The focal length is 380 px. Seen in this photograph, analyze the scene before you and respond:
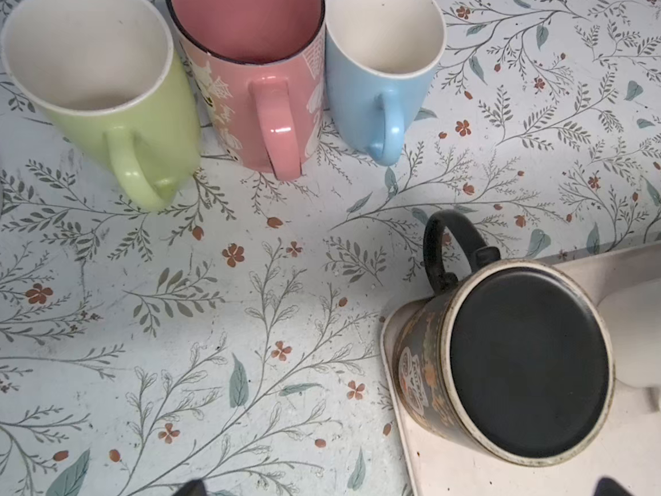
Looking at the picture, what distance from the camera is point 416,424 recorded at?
276 mm

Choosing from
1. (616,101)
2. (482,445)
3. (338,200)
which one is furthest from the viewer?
(616,101)

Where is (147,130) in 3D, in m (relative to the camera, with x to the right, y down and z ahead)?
(-0.103, -0.062, 0.254)

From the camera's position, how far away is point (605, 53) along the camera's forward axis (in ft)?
1.330

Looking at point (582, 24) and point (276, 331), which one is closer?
point (276, 331)

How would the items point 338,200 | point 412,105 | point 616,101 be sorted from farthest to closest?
point 616,101 > point 338,200 > point 412,105

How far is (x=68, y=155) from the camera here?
0.339m

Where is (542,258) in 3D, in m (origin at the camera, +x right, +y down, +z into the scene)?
(0.195, 0.008, 0.326)

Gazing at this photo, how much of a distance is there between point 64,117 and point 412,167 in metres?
0.240

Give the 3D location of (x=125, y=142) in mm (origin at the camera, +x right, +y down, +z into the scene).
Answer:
(-108, -52, 239)

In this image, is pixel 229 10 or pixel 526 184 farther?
pixel 526 184

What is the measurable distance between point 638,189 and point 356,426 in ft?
1.168

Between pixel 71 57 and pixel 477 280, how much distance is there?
0.278m

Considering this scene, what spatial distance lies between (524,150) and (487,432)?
0.281m

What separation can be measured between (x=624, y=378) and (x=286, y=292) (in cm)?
28.7

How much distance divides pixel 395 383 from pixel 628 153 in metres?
0.336

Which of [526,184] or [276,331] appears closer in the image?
[276,331]

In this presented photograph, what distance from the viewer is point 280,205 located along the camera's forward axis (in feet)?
1.091

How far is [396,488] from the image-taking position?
0.264m

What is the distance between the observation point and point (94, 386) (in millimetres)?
286

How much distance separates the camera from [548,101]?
0.380m

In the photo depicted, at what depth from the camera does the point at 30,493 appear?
26.5 centimetres

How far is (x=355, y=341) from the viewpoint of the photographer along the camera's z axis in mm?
298
